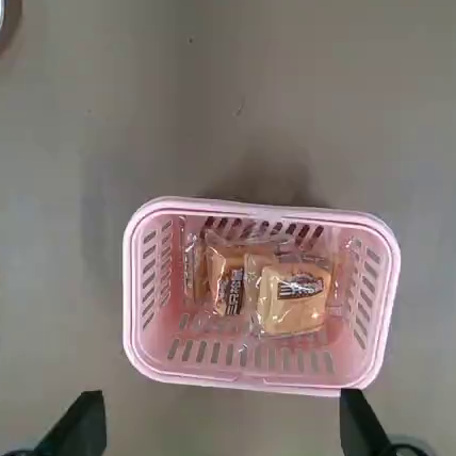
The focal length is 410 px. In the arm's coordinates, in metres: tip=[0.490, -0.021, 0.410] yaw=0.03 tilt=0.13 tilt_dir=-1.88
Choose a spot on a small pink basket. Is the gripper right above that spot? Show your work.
Small pink basket: pixel (258, 364)
Going straight down, the gripper lands at: (255, 217)
Error right in the image ≈ 0.006 m
Error up in the image ≈ -0.148 m
Image right, in the arm's axes = (cos(yaw), sin(yaw)) = (cos(0.03), sin(0.03)) = (1.000, 0.030)
Image up, in the arm's axes = (-sin(yaw), cos(yaw)) = (-0.030, 1.000)
Move = error right × image right + error up × image up = 0.006 × (1.000, 0.030) + (-0.148) × (-0.030, 1.000) = (0.010, -0.148) m
New position = tip + move = (0.490, -0.021) + (0.010, -0.148) = (0.500, -0.169) m
Length of the move = √(0.010² + (-0.148)²) = 0.148 m
Lined up (within 0.02 m)? 0.148 ≥ 0.02, so no
